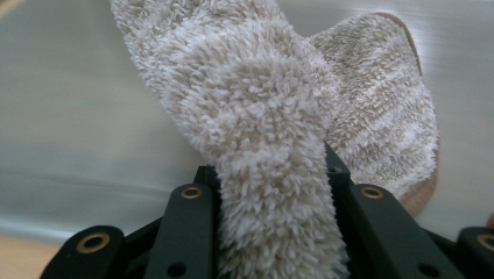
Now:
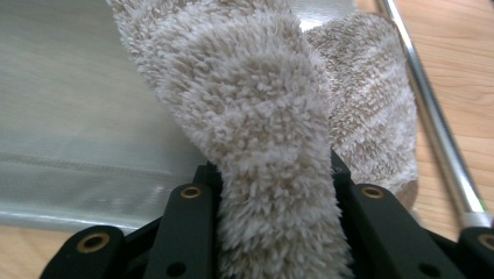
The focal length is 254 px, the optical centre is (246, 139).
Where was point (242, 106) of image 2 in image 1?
moved
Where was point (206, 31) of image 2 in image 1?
moved
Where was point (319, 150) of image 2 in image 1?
moved
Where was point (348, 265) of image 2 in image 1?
on the gripper
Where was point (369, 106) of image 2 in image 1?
moved
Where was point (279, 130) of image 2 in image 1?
moved
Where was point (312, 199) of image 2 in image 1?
moved
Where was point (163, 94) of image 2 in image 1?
moved
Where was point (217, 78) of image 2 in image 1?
moved
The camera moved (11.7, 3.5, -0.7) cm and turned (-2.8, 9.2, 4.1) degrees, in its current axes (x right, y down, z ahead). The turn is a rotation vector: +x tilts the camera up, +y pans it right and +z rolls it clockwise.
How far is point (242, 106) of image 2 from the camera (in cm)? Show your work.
Same point in image 1: it moved, so can't triangulate
Depth ≈ 7.5 cm
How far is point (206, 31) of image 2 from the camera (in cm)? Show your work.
Same point in image 1: it moved, so can't triangulate
Depth ≈ 8.0 cm
